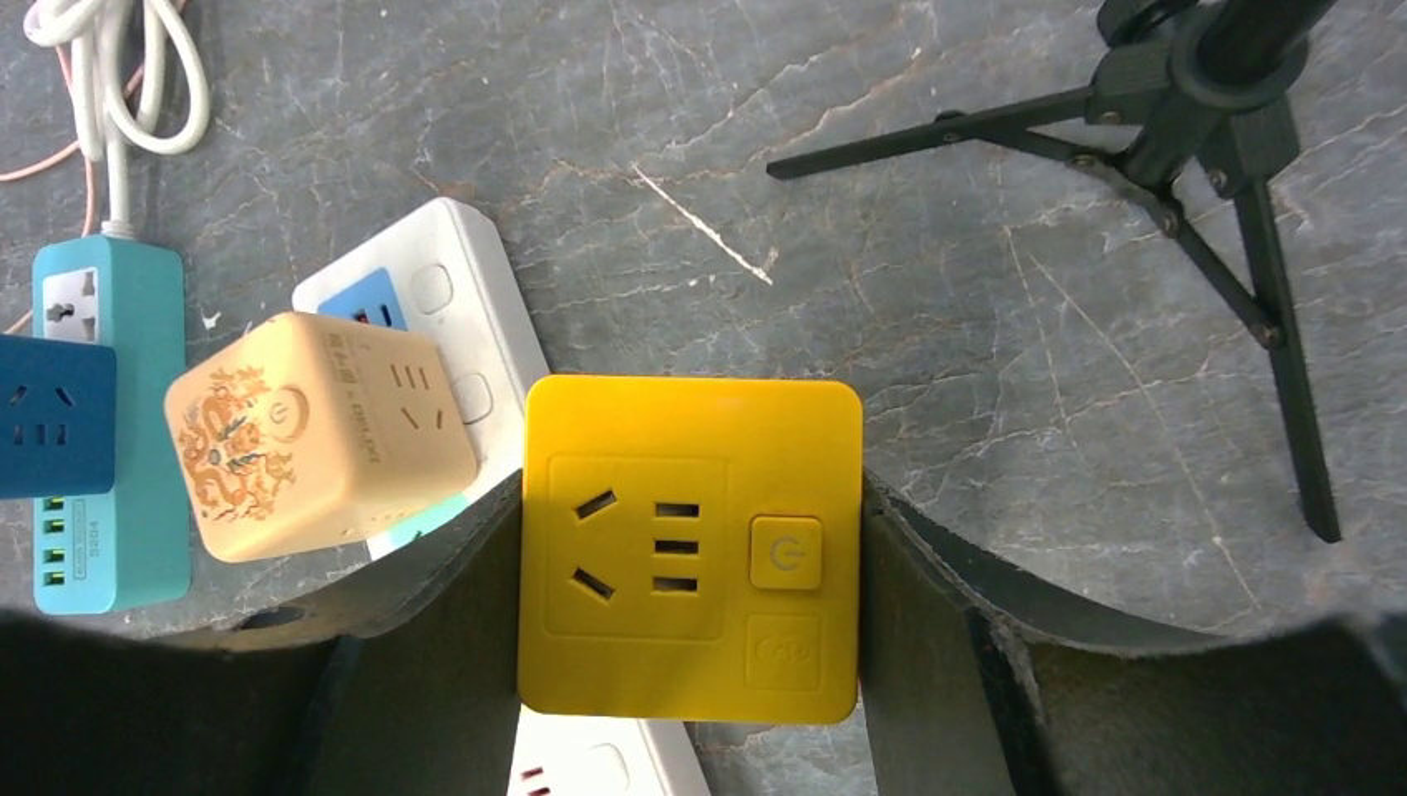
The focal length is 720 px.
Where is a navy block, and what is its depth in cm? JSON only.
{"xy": [52, 417], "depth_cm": 26.4}
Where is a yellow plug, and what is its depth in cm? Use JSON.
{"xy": [689, 549], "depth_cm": 12.1}
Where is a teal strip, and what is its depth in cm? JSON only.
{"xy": [155, 499], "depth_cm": 30.2}
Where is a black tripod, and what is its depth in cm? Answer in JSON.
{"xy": [1198, 116], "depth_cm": 14.5}
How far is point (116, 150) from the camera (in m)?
0.320
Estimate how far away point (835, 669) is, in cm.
11.9
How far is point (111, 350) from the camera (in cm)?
28.4
